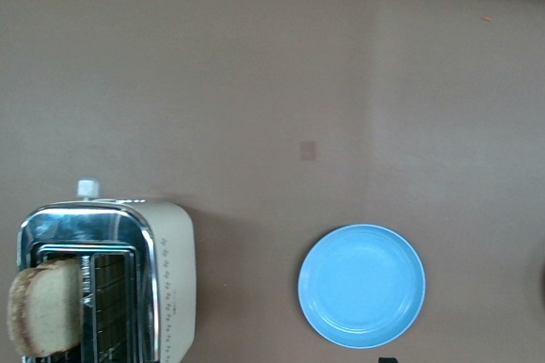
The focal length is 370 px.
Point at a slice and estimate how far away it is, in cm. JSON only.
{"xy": [44, 295], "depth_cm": 37.3}
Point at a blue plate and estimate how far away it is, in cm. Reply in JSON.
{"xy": [362, 286], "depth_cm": 58.3}
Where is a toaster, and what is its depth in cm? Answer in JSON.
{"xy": [133, 244], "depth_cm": 39.4}
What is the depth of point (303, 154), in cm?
56.7
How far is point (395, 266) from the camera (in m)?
0.578
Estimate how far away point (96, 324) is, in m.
0.405
